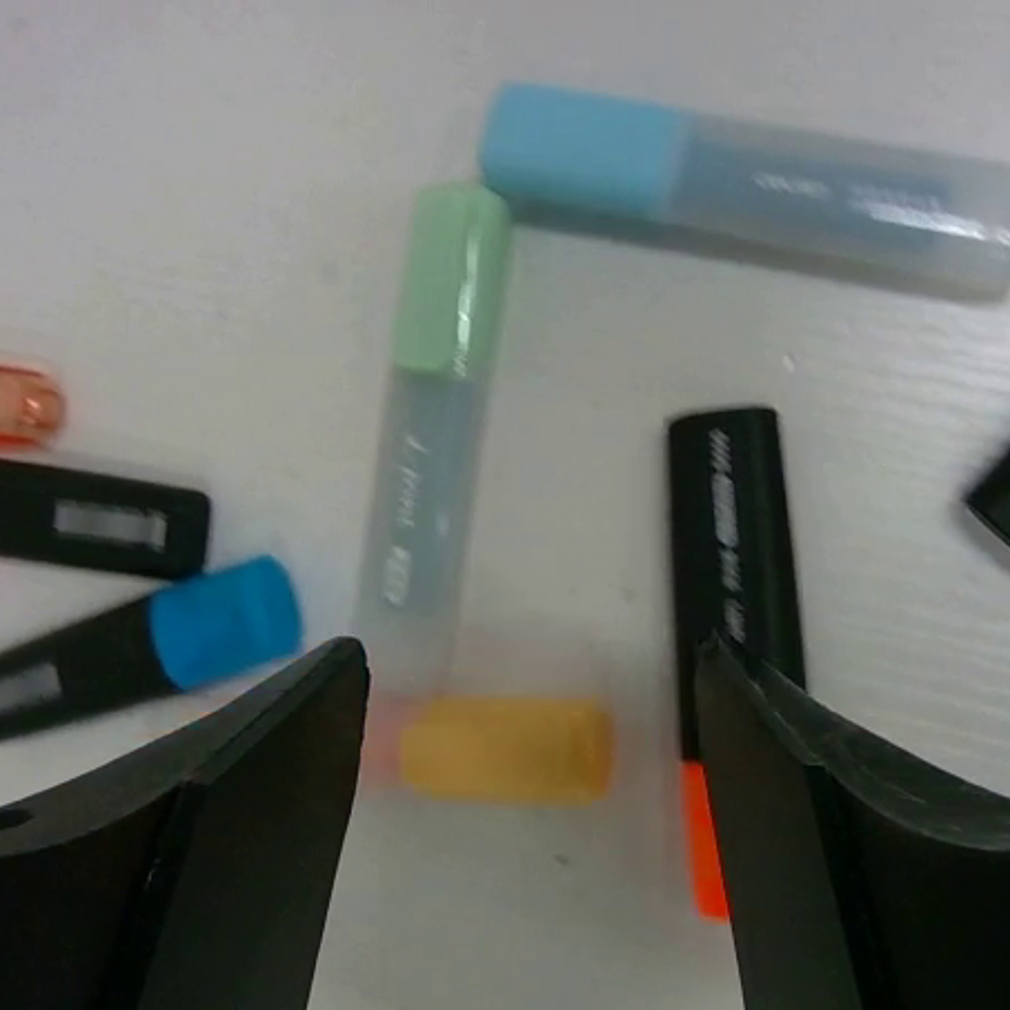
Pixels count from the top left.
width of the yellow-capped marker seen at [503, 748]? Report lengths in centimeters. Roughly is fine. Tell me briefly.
It measures about 2 centimeters.

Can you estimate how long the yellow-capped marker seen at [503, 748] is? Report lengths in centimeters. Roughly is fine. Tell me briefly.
It's about 5 centimeters long.

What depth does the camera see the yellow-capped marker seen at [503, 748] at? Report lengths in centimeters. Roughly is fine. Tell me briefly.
About 19 centimeters.

